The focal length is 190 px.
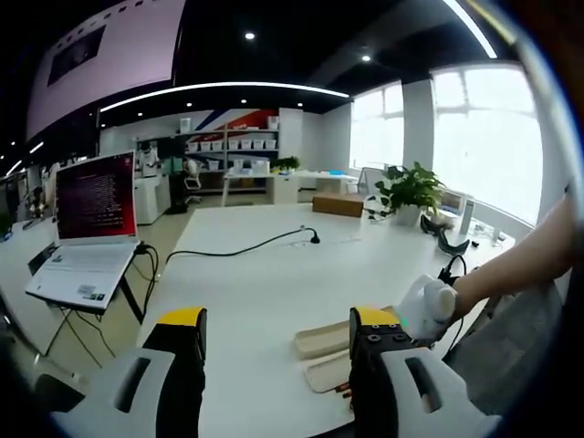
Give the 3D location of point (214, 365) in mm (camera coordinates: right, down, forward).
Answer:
(-126, 246, 246)

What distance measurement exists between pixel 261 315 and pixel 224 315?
0.269ft

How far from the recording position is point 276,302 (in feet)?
1.364

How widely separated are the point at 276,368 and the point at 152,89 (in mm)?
5431

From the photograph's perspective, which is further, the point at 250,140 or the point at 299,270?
the point at 250,140

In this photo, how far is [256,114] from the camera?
509.5 centimetres

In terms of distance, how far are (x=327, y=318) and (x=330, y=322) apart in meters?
0.015

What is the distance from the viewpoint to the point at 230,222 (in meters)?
0.914

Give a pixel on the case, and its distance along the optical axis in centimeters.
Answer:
(321,340), 30.6 centimeters

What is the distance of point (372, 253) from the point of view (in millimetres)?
622

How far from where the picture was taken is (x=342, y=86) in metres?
3.563

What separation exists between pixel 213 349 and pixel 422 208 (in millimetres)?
1080

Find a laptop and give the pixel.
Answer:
(91, 205)

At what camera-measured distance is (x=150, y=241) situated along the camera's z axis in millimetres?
2490

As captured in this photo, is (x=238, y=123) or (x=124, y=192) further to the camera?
(x=238, y=123)

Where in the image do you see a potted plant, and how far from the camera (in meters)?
(411,190), 0.850 meters

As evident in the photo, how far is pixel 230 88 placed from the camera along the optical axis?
395.7 cm

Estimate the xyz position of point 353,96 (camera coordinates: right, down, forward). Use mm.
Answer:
(1673, -3207, 3970)

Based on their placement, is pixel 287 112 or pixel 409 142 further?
pixel 287 112

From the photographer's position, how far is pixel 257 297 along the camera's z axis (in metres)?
0.431

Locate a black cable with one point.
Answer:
[245,249]
